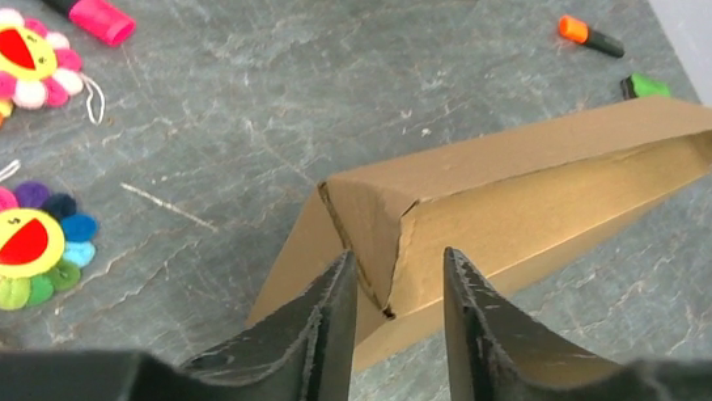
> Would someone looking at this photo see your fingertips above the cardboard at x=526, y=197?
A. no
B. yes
A
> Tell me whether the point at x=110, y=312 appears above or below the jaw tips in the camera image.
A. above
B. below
B
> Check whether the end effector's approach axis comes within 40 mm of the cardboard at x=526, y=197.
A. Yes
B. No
B
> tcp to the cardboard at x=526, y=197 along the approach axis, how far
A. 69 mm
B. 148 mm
A
